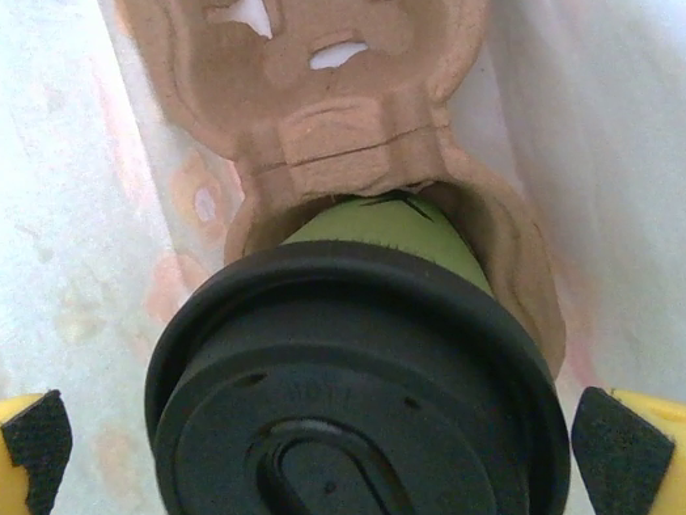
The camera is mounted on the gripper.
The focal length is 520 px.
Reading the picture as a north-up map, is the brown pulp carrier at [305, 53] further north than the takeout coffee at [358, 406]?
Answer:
yes
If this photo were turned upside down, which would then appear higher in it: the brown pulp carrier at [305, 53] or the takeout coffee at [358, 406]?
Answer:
the takeout coffee
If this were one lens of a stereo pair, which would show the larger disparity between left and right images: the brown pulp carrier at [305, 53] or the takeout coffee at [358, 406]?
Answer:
the takeout coffee
